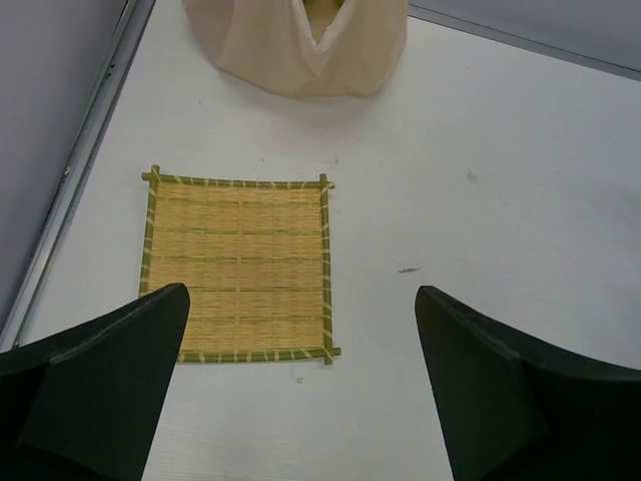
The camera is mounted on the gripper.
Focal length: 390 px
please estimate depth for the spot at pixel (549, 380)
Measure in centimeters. 6.5
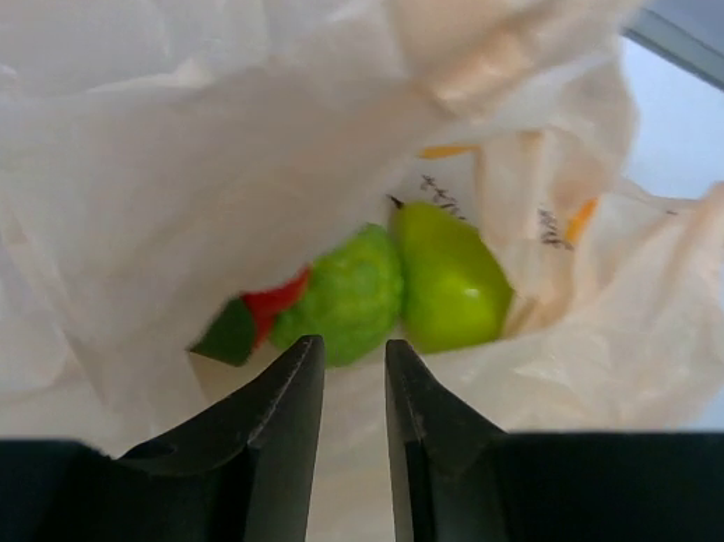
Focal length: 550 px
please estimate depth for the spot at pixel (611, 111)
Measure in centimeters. 21.3
